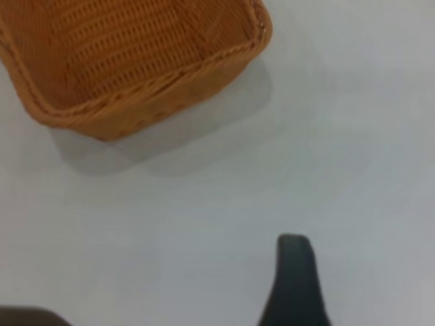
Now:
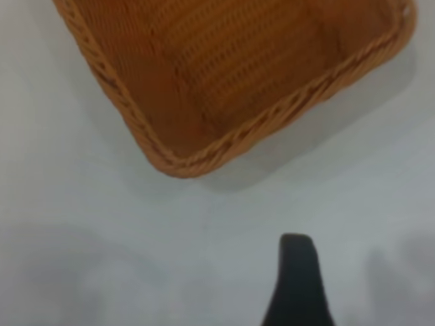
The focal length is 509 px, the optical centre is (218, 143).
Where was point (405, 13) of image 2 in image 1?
[263, 31]
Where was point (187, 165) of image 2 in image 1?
[63, 115]
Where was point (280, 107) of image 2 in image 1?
[154, 81]
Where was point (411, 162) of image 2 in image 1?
[258, 168]
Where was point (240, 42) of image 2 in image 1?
[131, 51]
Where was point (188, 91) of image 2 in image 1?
[76, 83]
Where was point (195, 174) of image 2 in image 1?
[68, 124]
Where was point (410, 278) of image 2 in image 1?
[244, 263]
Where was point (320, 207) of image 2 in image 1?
[177, 197]
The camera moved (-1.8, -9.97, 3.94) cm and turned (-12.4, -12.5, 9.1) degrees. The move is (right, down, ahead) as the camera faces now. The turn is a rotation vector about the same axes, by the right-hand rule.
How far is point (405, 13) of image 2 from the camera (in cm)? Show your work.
Same point in image 1: (263, 31)
Lens distortion: small
With the camera's turn undone = (263, 31) rotated by (12.4, 12.5, -9.1) degrees = (357, -116)
Parallax in y = -116 - 13 = -129 px
Pixels from centre = -116 - 143 = -259 px
Depth = (focal length * move down - pixels from centre * move ahead) / parallax = (509 * (-9.97) - (-259) * 3.94) / (-129) = (-5074.73 - (-1020.46)) / (-129) = -4054.27 / (-129) = 31.4 cm
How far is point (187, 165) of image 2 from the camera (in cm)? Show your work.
Same point in image 1: (63, 115)
Lens distortion: small
With the camera's turn undone = (63, 115) rotated by (12.4, 12.5, -9.1) degrees = (164, 21)
Parallax in y = 21 - 165 = -144 px
Pixels from centre = 21 - 143 = -122 px
Depth = (focal length * move down - pixels from centre * move ahead) / parallax = (509 * (-9.97) - (-122) * 3.94) / (-144) = (-5074.73 - (-480.68)) / (-144) = -4594.05 / (-144) = 31.9 cm
